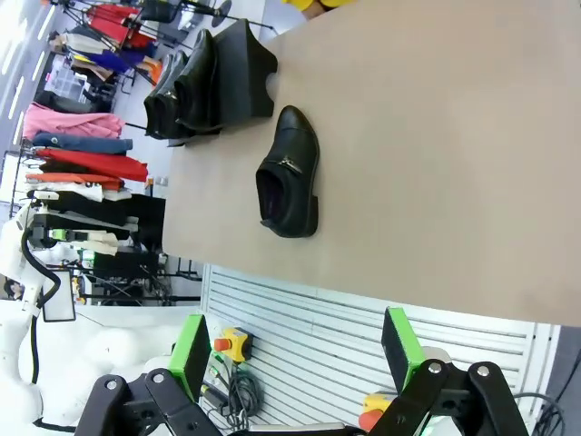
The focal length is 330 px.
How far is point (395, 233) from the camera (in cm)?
49.4
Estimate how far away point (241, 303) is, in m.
0.965
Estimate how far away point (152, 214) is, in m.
2.082
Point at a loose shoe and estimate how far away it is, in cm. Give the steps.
Position in the image: (289, 173)
Edge pixels: (257, 170), (316, 172)
Size in pixels = √((316 - 257)² + (172 - 170)²) = 59 px
Actual size ≈ 10.8 cm
Depth = focal length × actual size / size in pixels = 330 × 10.8 / 59 = 60.4 cm
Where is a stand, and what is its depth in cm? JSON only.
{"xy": [246, 68], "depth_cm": 68.2}
